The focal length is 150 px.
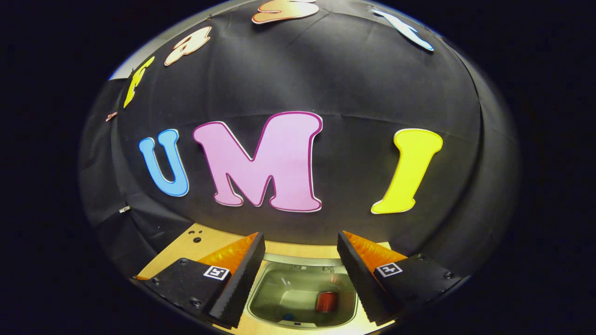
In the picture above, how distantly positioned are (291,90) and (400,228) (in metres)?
0.584

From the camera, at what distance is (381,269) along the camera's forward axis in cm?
6.1

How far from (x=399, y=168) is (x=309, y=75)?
0.312 meters

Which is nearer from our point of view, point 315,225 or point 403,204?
point 403,204

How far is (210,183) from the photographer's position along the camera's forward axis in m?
0.417

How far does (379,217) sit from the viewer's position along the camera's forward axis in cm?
39.4

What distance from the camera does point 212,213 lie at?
0.512m

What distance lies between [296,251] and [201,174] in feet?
1.604

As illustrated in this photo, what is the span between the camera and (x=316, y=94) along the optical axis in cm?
26.5

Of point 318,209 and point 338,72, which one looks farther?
point 318,209

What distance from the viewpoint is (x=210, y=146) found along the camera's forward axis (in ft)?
1.150

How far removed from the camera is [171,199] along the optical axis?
0.520 m

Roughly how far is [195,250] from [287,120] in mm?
786

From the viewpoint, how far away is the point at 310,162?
1.109 feet

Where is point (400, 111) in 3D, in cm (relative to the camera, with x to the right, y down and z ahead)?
(22.2, -14.9, 24.5)

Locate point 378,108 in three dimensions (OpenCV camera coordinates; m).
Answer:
(0.168, -0.151, 0.254)

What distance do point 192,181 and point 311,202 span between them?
408 millimetres

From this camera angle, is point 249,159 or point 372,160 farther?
point 249,159

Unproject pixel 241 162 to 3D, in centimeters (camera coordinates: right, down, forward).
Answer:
(-14.2, -2.7, 36.2)

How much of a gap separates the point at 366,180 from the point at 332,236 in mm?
276

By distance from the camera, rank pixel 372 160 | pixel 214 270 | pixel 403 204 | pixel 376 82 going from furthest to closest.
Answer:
pixel 403 204, pixel 372 160, pixel 376 82, pixel 214 270

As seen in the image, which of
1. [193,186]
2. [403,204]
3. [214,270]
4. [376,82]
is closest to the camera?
[214,270]

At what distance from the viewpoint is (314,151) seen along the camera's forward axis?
32.3 centimetres
